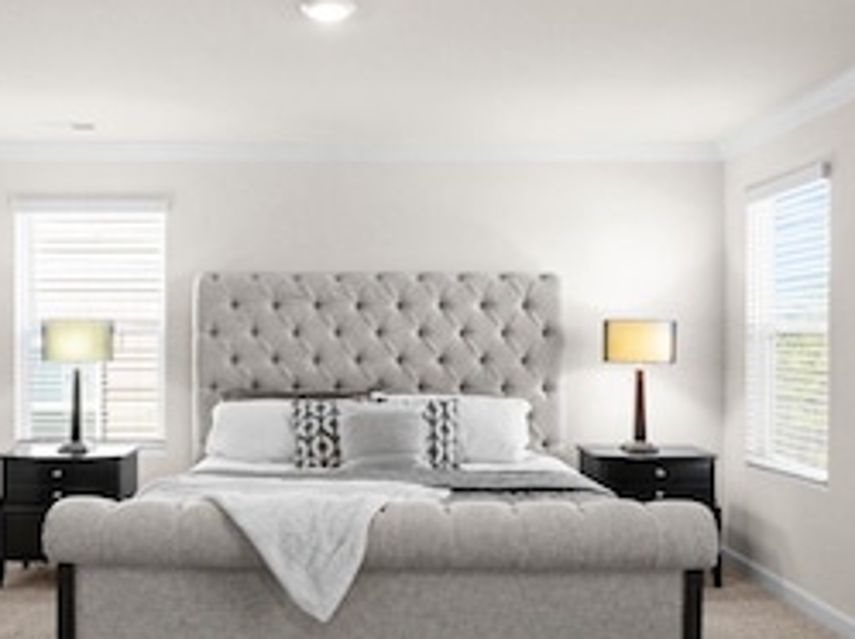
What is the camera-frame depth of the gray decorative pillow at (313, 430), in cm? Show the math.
Opposite edges: (315, 397), (315, 471)
Real size parallel to the image plane: about 36.9 cm
Size in pixels = 471 - 397 = 74 px
Focal length: about 1170 px
Depth = focal length * real size / size in pixels = 1170 * 36.9 / 74 = 583.4 cm
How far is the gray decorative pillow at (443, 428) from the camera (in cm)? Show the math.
Opposite edges: (442, 395), (445, 471)
Real size parallel to the image plane: about 38.6 cm
Size in pixels = sqrt((445 - 442)^2 + (471 - 395)^2) = 76 px
Depth = focal length * real size / size in pixels = 1170 * 38.6 / 76 = 594.2 cm
